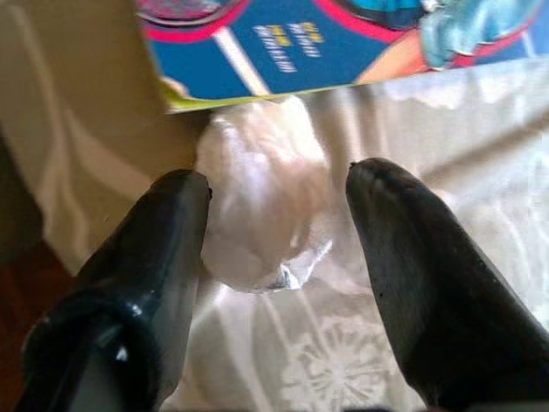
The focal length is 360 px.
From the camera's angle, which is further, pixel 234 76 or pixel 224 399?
pixel 224 399

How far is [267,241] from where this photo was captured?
0.101m

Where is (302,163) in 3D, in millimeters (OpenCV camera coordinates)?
(8, -13, 103)

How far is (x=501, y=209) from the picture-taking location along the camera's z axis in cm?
14.4

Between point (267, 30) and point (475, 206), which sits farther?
point (475, 206)

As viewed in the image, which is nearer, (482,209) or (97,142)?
(97,142)

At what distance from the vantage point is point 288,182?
0.330 feet

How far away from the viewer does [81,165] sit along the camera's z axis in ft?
0.357

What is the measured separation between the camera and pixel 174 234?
0.224 ft

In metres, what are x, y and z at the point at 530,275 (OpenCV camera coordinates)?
(0.114, 0.031, 0.157)

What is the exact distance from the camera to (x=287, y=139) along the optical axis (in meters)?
0.102

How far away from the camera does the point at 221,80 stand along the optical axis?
0.093m

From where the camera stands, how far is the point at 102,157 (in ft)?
0.351

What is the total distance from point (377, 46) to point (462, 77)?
0.153ft

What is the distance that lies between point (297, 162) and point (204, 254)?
0.040 m

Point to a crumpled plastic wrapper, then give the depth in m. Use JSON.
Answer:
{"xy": [259, 207], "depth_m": 0.099}

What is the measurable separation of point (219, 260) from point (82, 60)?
0.228ft

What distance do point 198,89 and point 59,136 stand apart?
49 millimetres
